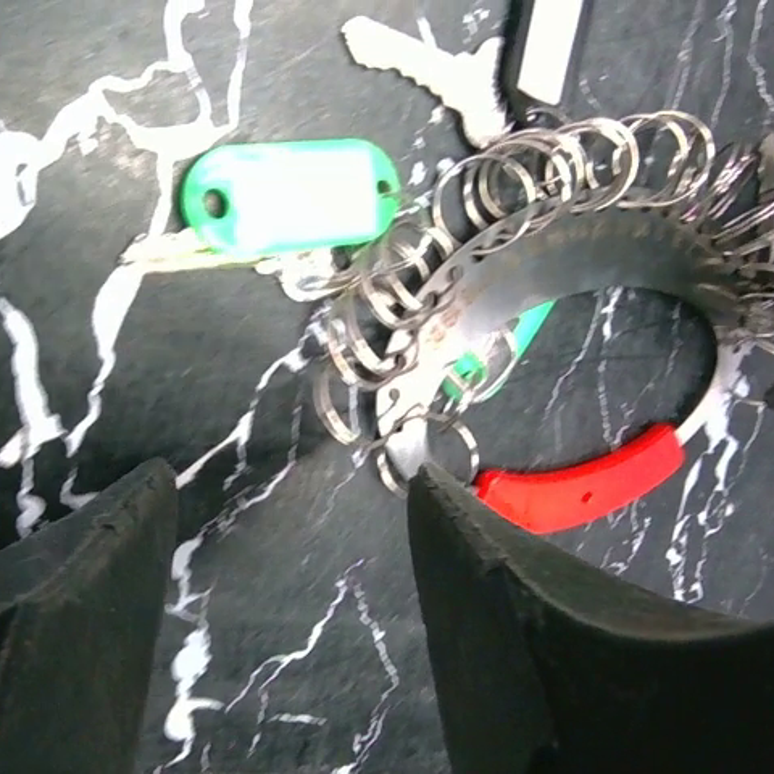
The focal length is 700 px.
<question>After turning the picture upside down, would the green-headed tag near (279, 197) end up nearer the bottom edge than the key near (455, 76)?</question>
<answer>no</answer>
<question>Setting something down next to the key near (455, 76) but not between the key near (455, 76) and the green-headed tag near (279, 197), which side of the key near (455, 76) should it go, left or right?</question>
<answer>right</answer>
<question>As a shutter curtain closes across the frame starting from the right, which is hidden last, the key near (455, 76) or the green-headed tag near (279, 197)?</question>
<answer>the green-headed tag</answer>
